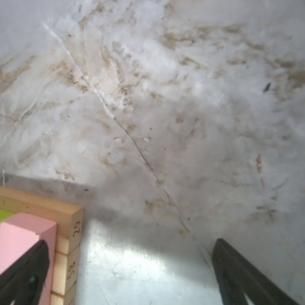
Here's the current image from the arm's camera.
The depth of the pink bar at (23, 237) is 9.7 centimeters.
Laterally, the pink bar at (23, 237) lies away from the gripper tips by 6.0 centimeters left.
